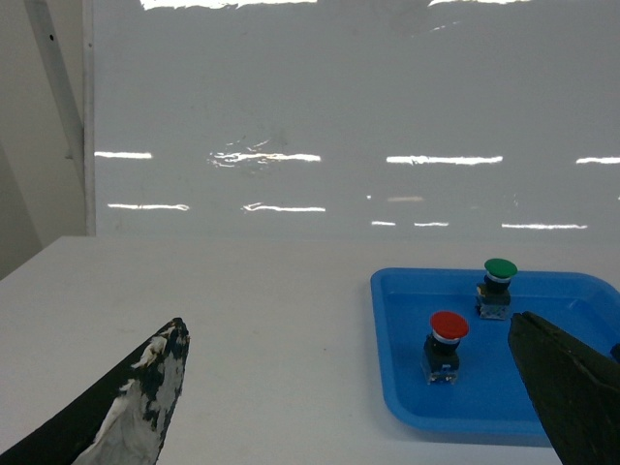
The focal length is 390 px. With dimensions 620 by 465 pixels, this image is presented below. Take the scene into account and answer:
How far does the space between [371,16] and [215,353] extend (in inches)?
23.76

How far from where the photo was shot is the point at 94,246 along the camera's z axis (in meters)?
0.700

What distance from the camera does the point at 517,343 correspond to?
0.322ft

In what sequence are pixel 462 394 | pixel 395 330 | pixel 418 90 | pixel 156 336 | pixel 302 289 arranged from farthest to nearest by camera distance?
pixel 418 90 > pixel 302 289 > pixel 395 330 > pixel 462 394 > pixel 156 336

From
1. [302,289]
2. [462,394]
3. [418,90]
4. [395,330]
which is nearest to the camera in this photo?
[462,394]

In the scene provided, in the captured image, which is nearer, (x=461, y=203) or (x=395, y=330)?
(x=395, y=330)

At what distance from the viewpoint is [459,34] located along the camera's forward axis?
666 millimetres

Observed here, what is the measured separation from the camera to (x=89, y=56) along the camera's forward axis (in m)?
0.708

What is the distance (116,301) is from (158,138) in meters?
0.322

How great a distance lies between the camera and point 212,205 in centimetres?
73.1

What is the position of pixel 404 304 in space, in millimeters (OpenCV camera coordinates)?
(117, 88, 543)

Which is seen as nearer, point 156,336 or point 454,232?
point 156,336

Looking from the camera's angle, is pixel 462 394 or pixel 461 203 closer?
pixel 462 394

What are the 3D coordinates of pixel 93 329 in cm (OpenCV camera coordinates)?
(-30.1, 11.8, 51.3)

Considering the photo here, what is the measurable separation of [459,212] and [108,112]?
677 millimetres

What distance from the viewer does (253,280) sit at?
0.605 metres

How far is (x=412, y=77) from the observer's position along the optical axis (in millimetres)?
682

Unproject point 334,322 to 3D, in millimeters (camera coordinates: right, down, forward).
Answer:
(19, 107, 515)

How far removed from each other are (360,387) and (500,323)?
0.216 m

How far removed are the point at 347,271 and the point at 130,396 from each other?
1.827ft

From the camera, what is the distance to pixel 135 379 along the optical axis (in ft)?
0.240

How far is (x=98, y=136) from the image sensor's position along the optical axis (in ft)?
2.376

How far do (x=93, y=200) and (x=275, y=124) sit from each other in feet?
1.239
